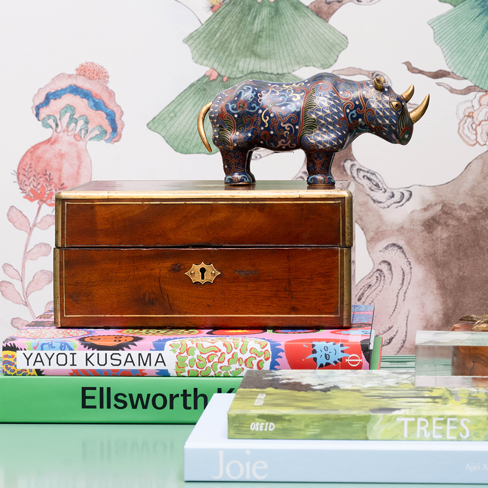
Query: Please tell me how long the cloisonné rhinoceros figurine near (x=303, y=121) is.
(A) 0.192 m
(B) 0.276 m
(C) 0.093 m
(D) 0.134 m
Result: (A)
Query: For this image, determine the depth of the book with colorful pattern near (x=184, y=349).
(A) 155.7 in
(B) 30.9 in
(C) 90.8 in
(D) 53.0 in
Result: (B)
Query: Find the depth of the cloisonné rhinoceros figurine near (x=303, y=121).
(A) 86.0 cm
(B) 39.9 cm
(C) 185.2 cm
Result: (A)
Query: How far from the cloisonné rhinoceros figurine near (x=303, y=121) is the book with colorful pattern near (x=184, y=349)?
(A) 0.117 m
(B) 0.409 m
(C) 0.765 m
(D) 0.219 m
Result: (D)
